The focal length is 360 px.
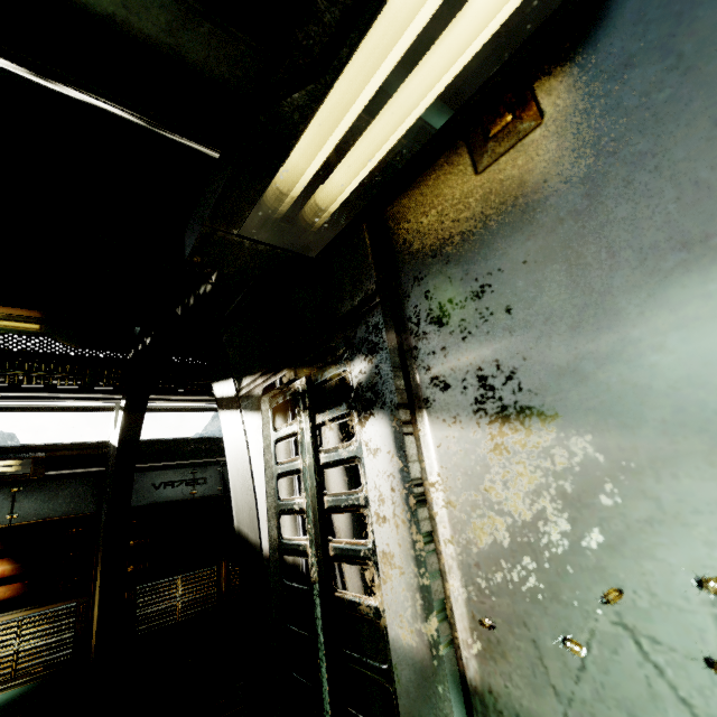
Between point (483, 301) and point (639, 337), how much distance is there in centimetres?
26

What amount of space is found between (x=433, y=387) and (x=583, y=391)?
0.97 feet

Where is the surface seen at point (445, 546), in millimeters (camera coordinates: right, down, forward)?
(175, 378, 722)

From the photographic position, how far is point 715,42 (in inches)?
18.5

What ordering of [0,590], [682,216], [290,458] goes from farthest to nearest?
[0,590] → [290,458] → [682,216]

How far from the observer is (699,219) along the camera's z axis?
47cm

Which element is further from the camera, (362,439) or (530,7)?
(362,439)

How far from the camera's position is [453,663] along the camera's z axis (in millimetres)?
677

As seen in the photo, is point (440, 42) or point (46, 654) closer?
point (440, 42)

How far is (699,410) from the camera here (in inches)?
17.7

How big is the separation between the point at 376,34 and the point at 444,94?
0.20 meters

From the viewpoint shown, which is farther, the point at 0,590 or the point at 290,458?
the point at 0,590

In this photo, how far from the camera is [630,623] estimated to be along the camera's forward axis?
1.59 feet

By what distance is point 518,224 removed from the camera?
0.66 meters

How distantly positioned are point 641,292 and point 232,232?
2.92 ft

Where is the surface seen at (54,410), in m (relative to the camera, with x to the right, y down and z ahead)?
(-4.56, 0.78, 5.37)

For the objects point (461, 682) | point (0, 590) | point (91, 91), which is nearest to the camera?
point (461, 682)

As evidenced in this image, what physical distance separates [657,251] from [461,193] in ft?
1.29

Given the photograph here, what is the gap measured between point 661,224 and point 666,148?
0.35 feet

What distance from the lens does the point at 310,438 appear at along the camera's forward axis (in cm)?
115

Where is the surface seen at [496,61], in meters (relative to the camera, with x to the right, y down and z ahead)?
(0.26, -0.55, 0.66)

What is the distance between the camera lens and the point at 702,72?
0.48 metres

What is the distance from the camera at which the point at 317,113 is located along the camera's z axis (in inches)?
29.0
